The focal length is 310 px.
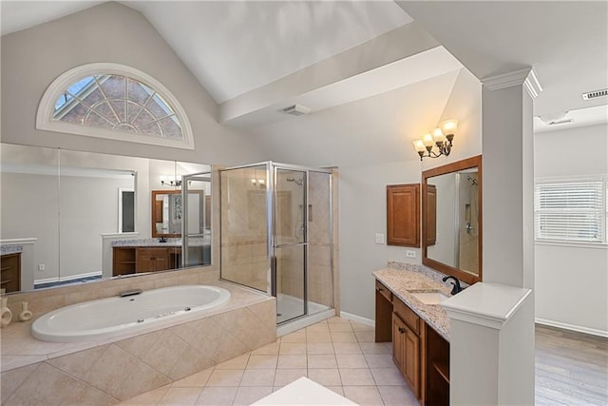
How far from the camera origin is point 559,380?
9.02 ft

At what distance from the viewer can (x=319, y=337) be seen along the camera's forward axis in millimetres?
3641

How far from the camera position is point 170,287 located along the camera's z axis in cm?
360

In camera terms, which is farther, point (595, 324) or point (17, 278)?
point (595, 324)

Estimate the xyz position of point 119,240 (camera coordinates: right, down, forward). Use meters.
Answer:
(-2.01, 0.40, 3.35)

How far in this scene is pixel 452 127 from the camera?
2.70m

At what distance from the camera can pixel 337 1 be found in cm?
219

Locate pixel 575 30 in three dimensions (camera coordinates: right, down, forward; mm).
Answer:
(1158, -734, 1313)

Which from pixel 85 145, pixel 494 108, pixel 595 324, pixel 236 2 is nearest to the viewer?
pixel 494 108

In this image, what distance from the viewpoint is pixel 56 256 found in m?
2.94

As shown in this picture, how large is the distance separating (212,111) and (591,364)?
4.98m

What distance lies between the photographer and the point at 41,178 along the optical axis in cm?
286

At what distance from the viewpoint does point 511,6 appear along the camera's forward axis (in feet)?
3.79

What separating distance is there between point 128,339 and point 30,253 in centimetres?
131

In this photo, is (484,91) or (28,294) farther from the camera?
(28,294)

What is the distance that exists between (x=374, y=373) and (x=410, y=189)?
1.94m

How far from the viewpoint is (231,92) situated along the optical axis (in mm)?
3699

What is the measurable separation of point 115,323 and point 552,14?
402 cm

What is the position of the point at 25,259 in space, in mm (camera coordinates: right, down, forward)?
(-2499, 502, 2758)

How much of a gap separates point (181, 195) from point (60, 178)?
3.93ft

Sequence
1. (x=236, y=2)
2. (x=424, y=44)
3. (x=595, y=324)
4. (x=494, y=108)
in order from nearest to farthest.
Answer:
(x=494, y=108), (x=424, y=44), (x=236, y=2), (x=595, y=324)

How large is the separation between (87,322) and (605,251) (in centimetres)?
574
